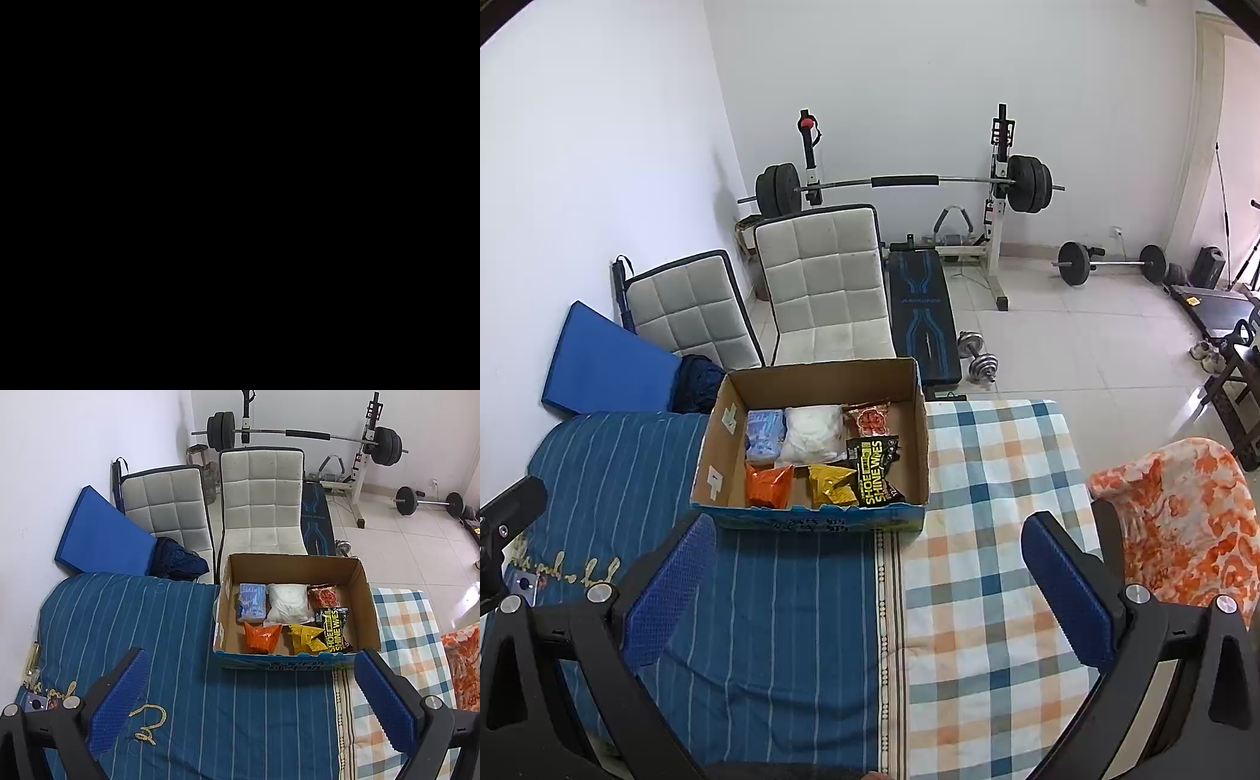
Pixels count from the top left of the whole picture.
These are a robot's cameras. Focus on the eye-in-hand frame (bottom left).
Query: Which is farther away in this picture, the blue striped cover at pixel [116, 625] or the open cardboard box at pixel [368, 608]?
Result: the blue striped cover
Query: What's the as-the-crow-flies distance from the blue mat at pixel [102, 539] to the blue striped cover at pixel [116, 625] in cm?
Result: approximately 38.8 cm
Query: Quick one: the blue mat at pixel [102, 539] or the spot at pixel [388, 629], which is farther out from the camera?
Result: the blue mat at pixel [102, 539]
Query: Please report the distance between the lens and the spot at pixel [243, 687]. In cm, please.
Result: approximately 57.9 cm
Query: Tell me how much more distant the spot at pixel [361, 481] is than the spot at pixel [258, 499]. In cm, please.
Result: approximately 74.4 cm
